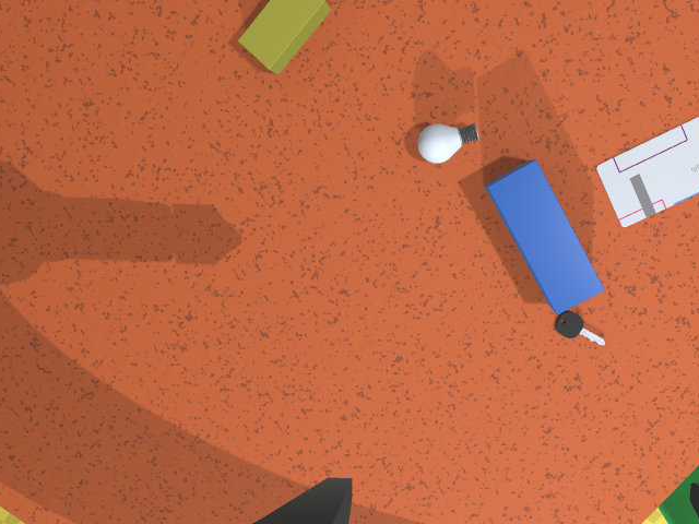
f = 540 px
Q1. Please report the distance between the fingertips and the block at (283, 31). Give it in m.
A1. 0.37 m.

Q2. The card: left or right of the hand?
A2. Right.

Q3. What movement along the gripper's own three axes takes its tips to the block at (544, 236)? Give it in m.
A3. 0.07 m right / 0.02 m up / 0.28 m forward.

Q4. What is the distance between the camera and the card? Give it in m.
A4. 0.42 m.

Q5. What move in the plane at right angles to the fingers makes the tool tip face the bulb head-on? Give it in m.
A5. 0.00 m left / 0.09 m up.

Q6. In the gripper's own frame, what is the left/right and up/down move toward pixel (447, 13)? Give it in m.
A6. 0.00 m left / 0.19 m up.

